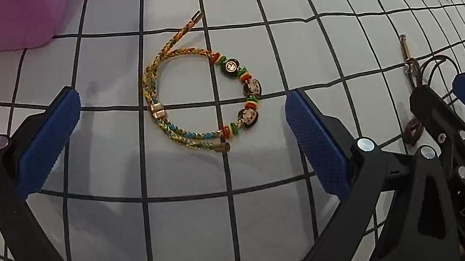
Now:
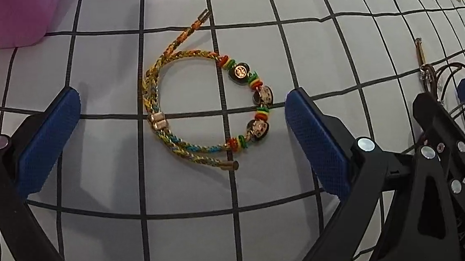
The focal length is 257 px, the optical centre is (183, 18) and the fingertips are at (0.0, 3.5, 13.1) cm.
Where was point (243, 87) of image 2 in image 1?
[233, 81]
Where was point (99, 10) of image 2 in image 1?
[102, 14]
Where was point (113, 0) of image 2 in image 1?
[114, 5]
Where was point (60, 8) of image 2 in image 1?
[66, 14]
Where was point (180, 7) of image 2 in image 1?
[176, 11]
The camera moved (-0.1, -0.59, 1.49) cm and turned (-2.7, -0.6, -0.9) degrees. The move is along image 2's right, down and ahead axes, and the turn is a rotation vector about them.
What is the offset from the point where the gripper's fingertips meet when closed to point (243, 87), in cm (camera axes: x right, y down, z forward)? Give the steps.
Same point in image 1: (233, 81)
Lens distortion: too large to triangulate
Estimated depth ≈ 11.7 cm
Right of the camera ≈ 2.8 cm
Down from the camera ≈ 3.3 cm
Offset = (right, down, depth) − fingertips = (2.8, 3.3, 11.7) − (0.0, 3.5, 13.1) = (2.8, -0.2, -1.4) cm
Between the fingers? maybe
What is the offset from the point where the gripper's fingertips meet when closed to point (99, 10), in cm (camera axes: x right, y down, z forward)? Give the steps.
Same point in image 1: (102, 14)
Lens distortion: small
With the camera's turn undone = (102, 14) rotated by (2.7, 0.6, 0.9) degrees = (105, 1)
Parallax in y = 1 − 10 = -9 px, too small to triangulate
Estimated depth ≈ 14.3 cm
Right of the camera = (x − centre x) × depth ÷ focal length = (99 − 183) × 14.3 ÷ 257 = -4.7 cm
Down from the camera = (y − centre y) × depth ÷ focal length = (10 − 18) × 14.3 ÷ 257 = -0.4 cm
Offset = (right, down, depth) − fingertips = (-4.7, -0.4, 14.3) − (0.0, 3.5, 13.1) = (-4.7, -3.9, 1.2) cm
Between the fingers? no
